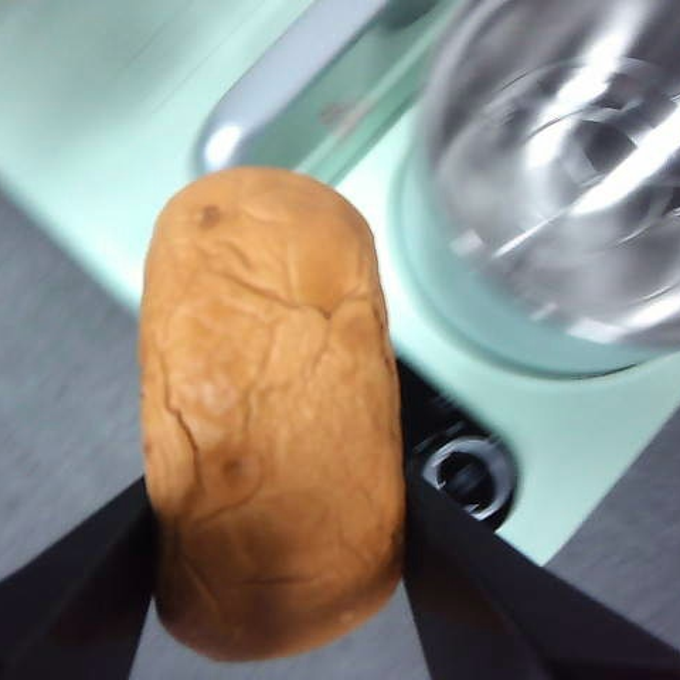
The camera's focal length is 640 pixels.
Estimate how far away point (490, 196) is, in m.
0.258
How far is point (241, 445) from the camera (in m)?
0.097
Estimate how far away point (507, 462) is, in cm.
27.6
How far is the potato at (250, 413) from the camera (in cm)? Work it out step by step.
True size ≈ 4.3 cm
Opposite edges: (142, 419), (400, 406)
Apparent size = √((400 − 142)² + (419 − 406)²) = 258 px
Distance = focal length × true size / apparent size = 640 × 4.3 / 258 = 10.7 cm
